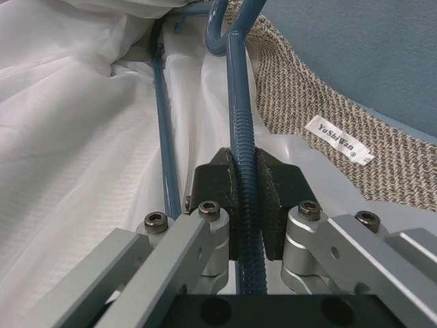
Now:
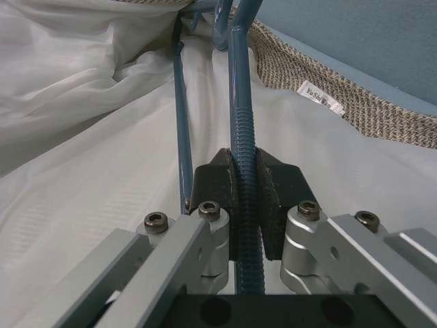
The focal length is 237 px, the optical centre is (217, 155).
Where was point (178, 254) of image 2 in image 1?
on the gripper
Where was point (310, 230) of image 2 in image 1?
on the gripper
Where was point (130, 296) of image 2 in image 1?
on the gripper
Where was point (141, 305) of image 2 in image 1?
on the gripper
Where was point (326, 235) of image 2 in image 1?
on the gripper
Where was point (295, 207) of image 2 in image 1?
on the gripper
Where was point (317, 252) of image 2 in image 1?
on the gripper
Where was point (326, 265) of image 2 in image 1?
on the gripper
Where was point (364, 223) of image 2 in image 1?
on the gripper
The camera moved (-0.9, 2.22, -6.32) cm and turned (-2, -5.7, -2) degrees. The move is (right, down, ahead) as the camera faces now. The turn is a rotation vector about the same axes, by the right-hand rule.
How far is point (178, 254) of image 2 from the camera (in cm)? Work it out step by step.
Match in image 1: it moves with the camera, so can't triangulate
Depth by eye ≈ 7.9 cm
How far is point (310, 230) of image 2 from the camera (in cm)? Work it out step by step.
Match in image 1: it moves with the camera, so can't triangulate
Depth by eye ≈ 9.9 cm
